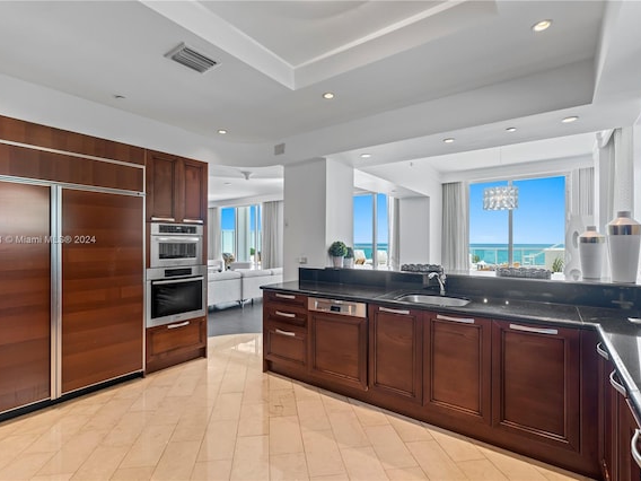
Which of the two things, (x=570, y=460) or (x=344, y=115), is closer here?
(x=570, y=460)

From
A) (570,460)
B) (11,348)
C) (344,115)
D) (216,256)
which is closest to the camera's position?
(570,460)

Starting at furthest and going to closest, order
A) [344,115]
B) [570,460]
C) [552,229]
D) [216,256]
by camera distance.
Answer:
1. [216,256]
2. [552,229]
3. [344,115]
4. [570,460]

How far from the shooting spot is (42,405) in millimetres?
2714

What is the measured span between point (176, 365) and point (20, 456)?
1671 mm

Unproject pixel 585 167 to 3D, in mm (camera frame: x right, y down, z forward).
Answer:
(4848, -1335, 6206)

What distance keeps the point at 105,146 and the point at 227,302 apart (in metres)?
4.09

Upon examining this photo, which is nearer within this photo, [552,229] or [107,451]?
[107,451]

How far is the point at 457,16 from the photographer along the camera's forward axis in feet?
6.76

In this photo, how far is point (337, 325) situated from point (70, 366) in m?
2.36

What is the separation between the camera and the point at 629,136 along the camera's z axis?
3125mm

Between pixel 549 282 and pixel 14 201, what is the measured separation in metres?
4.23

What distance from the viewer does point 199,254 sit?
3.94 m

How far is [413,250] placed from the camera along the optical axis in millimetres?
7244

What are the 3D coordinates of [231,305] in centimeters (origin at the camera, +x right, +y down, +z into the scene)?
(-200, 146, 738)

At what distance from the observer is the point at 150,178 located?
345 cm

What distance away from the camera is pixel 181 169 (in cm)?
376

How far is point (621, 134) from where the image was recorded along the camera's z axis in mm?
3337

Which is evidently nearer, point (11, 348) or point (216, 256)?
point (11, 348)

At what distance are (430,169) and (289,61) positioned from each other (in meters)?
5.00

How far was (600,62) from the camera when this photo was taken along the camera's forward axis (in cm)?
196

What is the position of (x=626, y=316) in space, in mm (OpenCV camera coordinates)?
(1965, 490, 2179)

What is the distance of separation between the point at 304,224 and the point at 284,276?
29.3 inches
